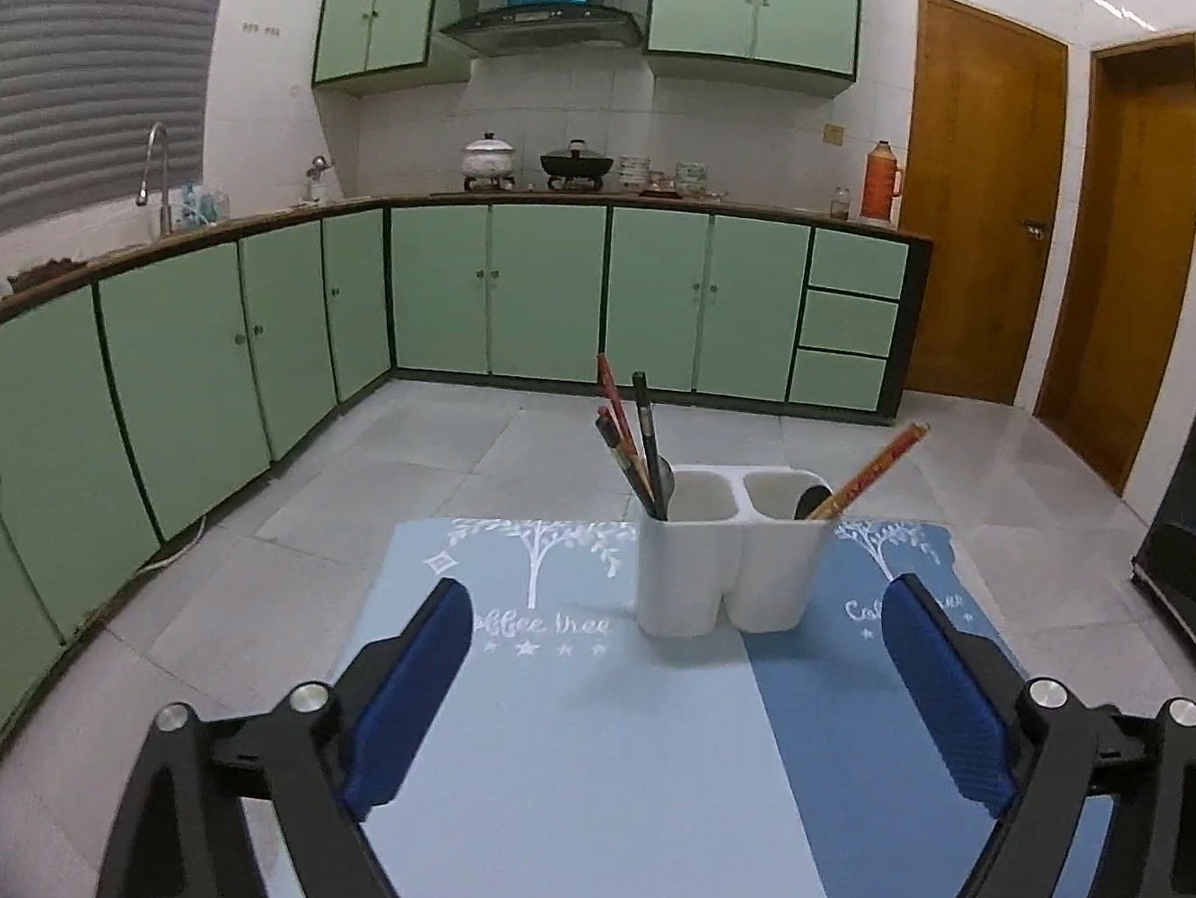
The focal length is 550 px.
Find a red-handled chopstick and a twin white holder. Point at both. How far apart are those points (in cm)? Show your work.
Red-handled chopstick: pixel (883, 462), depth ≈ 34.8 cm
Twin white holder: pixel (728, 539), depth ≈ 38.6 cm
Offset across the image ≈ 11.5 cm
Depth offset = 38.6 − 34.8 = 3.8 cm
Straight-line distance = √(offset across the image² + depth offset²) = √(11.5² + 3.8²) = 12.1 cm
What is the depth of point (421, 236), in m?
1.94
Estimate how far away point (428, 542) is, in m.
0.49
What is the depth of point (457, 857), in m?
0.23
